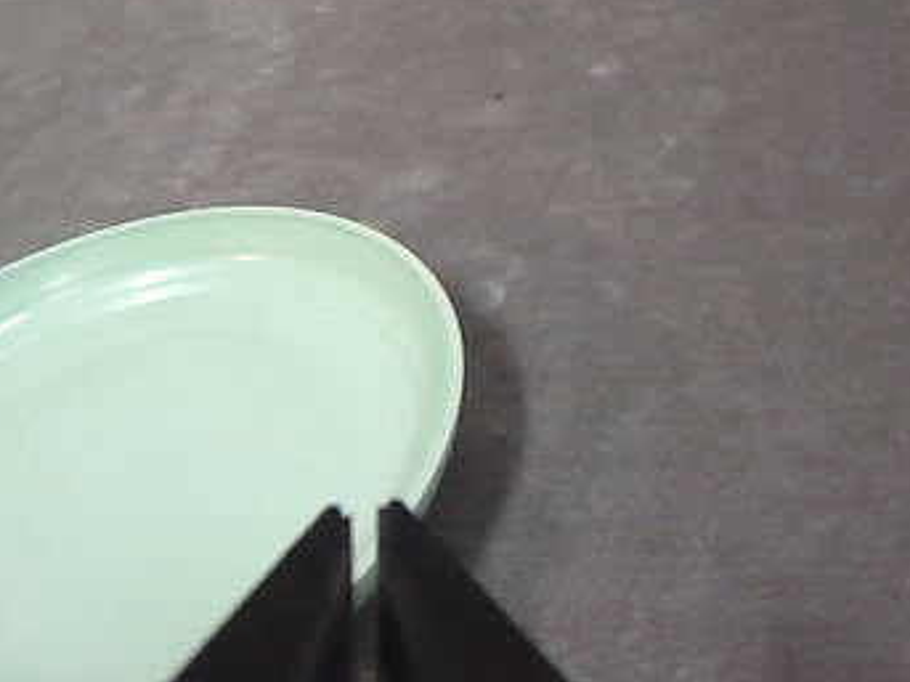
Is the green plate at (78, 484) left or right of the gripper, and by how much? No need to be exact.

left 8 cm

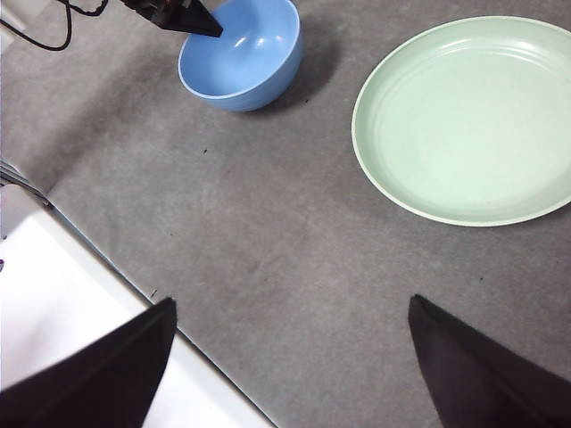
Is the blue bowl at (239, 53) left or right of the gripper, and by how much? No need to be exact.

left 6 cm

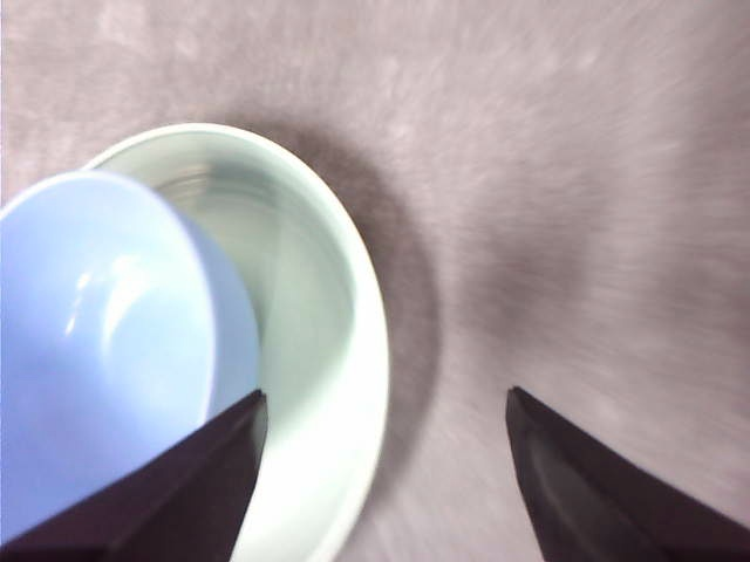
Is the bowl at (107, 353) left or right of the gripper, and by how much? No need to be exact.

left 12 cm

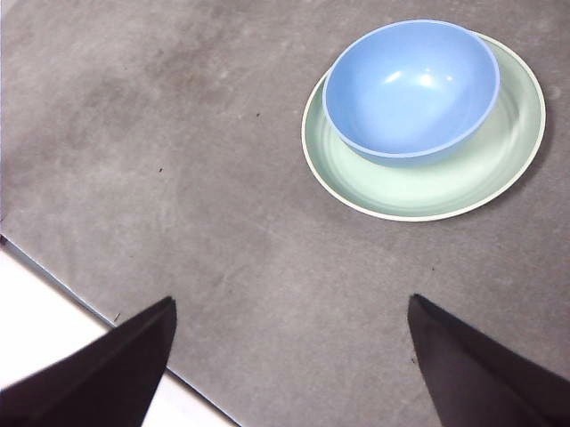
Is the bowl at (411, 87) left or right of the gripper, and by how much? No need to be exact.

right 12 cm

